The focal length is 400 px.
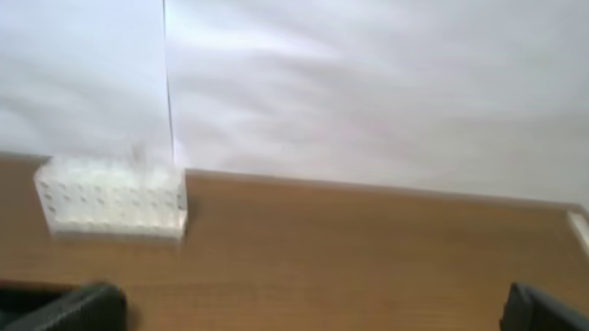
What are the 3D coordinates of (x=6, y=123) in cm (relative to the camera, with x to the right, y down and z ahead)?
(-49.1, -7.0, 69.4)

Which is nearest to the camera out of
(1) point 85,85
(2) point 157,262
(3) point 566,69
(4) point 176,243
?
(2) point 157,262

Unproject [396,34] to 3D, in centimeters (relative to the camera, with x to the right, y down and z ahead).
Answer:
(15.0, -19.2, 58.4)

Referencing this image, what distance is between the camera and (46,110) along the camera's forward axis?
67.8 cm

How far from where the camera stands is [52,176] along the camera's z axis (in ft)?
1.692

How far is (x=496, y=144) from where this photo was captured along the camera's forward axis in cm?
66.2

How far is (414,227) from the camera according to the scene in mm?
623

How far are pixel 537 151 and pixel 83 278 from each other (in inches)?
28.24

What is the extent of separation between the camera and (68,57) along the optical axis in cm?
63.3

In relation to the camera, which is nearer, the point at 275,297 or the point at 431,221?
the point at 275,297

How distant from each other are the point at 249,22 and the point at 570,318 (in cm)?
59.1

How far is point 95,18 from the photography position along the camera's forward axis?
0.604 metres

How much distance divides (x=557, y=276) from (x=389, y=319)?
0.282 metres

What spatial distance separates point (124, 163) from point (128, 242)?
0.107m

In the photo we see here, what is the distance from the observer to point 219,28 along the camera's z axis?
607 mm

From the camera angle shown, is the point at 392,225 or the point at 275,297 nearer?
the point at 275,297

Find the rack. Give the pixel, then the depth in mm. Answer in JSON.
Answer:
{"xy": [111, 196], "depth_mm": 527}

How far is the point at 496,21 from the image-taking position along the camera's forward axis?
0.562m
